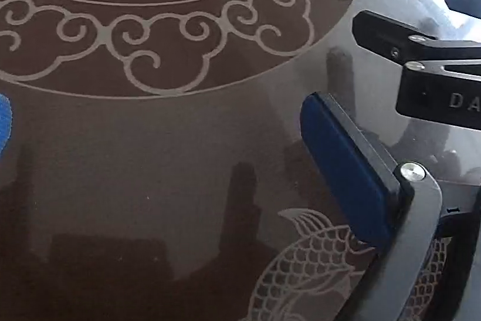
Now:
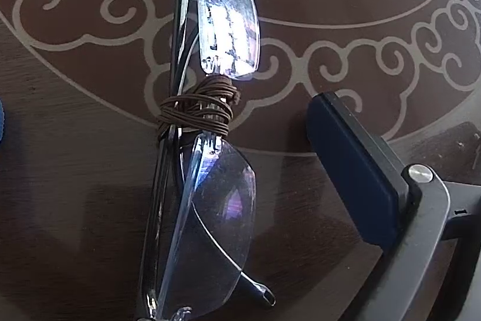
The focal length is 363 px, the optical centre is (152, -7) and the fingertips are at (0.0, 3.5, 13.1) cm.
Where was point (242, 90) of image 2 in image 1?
[53, 49]
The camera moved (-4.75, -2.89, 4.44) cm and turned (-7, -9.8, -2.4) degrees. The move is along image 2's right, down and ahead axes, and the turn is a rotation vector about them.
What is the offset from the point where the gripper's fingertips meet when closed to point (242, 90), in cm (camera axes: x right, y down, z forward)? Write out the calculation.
In image 1: (53, 49)
Lens distortion: too large to triangulate
Depth ≈ 11.7 cm
Right of the camera ≈ 3.1 cm
Down from the camera ≈ 3.3 cm
Offset = (right, down, depth) - fingertips = (3.1, 3.3, 11.7) - (0.0, 3.5, 13.1) = (3.1, -0.2, -1.4) cm
If I closed now, would that point be between the fingertips? maybe
